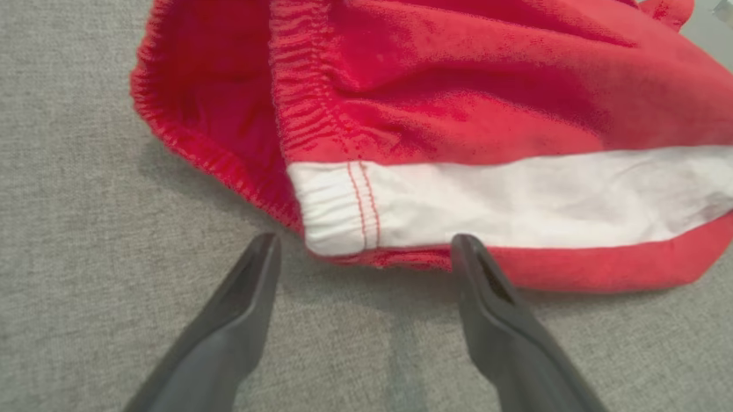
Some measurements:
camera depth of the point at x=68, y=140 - 0.128 m.
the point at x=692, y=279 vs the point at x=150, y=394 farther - The point at x=692, y=279.
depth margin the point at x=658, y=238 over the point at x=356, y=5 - 0.059 m.
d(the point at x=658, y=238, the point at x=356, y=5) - 0.143 m.
